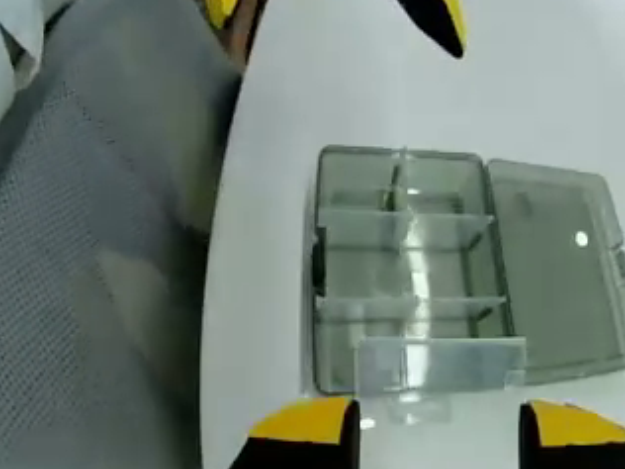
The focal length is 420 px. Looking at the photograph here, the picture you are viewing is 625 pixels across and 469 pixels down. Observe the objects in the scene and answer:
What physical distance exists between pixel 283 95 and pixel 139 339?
23.7cm

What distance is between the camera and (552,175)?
0.288m

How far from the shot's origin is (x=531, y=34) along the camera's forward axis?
0.412 metres

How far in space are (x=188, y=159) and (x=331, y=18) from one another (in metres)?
0.223

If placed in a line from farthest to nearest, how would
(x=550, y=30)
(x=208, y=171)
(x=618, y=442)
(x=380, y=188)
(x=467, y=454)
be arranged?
(x=550, y=30), (x=208, y=171), (x=380, y=188), (x=467, y=454), (x=618, y=442)

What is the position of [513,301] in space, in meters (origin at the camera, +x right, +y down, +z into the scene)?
(0.131, 0.047, 0.253)

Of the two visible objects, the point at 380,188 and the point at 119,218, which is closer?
the point at 119,218

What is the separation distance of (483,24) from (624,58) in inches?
8.26

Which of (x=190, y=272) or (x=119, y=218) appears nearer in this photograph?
(x=119, y=218)

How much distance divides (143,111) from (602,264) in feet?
1.205

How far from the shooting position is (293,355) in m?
0.272

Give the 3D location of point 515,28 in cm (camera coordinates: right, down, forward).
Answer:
(22.9, -25.1, 41.5)

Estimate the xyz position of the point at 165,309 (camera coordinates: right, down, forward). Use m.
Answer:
(-0.109, 0.053, 0.287)

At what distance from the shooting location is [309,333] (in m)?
0.278

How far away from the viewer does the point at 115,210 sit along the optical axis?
267 millimetres

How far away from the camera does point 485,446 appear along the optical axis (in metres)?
0.237

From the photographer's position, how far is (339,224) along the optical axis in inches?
10.55

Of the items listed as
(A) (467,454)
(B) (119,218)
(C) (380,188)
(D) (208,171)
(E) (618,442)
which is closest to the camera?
(E) (618,442)

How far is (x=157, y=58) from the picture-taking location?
290 millimetres

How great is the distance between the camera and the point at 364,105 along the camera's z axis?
35.9 cm

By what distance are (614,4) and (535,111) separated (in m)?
0.367

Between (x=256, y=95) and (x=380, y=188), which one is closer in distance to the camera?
(x=380, y=188)

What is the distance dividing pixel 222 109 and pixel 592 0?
561 mm
